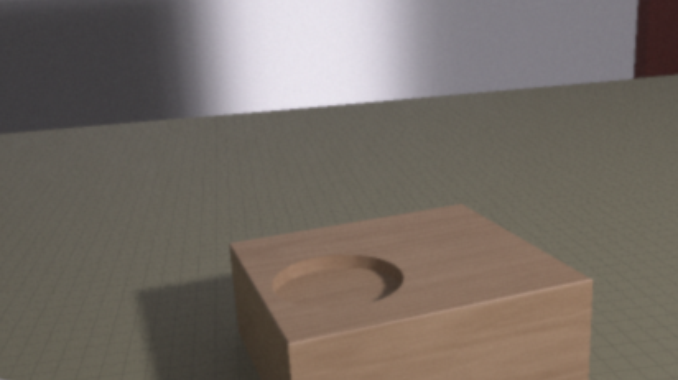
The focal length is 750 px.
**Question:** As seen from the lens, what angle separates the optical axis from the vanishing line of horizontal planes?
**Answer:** about 17°

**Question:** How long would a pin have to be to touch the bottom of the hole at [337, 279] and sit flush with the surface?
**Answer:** about 0.6 cm

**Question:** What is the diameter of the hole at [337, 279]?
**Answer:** about 4.8 cm

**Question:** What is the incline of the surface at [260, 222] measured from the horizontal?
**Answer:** about 0°

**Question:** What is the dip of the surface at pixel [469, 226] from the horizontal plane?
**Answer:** about 0°

